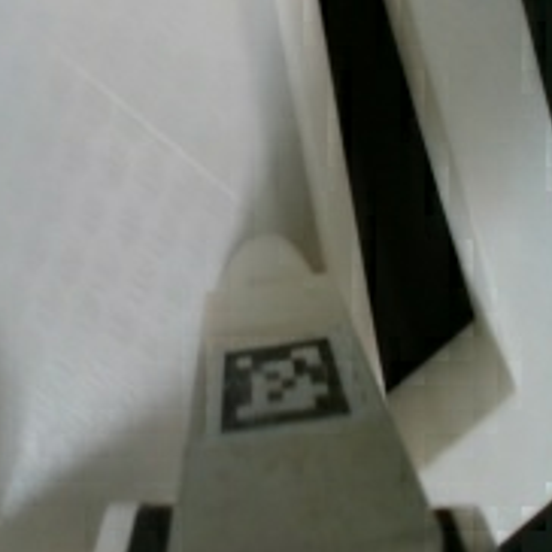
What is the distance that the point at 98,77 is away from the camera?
0.113m

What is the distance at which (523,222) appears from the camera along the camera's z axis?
0.108m

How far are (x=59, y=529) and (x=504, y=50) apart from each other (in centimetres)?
12.7

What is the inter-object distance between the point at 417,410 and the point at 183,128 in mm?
69

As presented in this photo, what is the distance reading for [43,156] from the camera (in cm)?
11.5

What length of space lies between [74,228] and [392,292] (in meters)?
0.082

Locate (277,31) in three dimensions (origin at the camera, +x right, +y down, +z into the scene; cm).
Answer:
(0.0, -3.1, 10.8)

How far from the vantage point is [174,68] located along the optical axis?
11.4 cm

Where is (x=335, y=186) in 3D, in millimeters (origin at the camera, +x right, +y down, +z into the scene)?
(13, -11, 107)

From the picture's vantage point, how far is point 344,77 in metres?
0.121

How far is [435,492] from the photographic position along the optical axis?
0.117 metres

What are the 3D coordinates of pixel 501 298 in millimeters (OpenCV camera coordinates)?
(51, 3, 111)

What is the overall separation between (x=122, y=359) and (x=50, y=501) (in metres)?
0.031

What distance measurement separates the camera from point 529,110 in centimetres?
10.4

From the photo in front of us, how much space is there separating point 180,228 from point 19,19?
0.045 metres

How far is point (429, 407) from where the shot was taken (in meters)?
0.119

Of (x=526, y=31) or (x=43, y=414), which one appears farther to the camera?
(x=43, y=414)

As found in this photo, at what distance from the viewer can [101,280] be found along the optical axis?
119 millimetres
